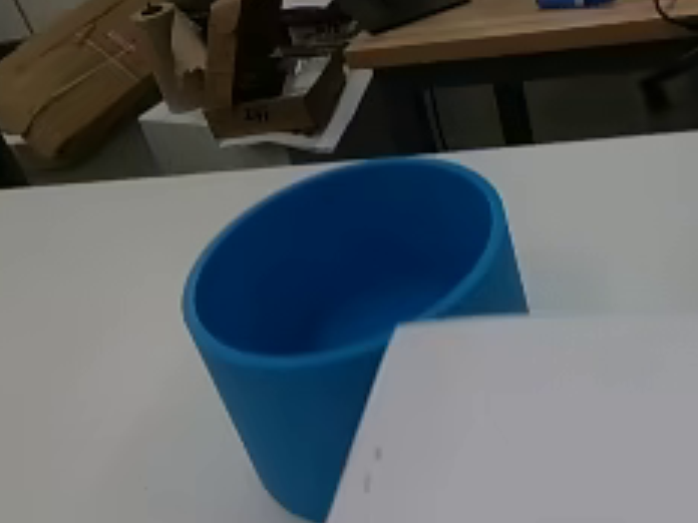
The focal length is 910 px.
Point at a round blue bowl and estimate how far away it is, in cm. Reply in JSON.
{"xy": [365, 247], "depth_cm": 54.0}
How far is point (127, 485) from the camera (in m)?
0.494
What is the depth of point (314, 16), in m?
1.807
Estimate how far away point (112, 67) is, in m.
3.282
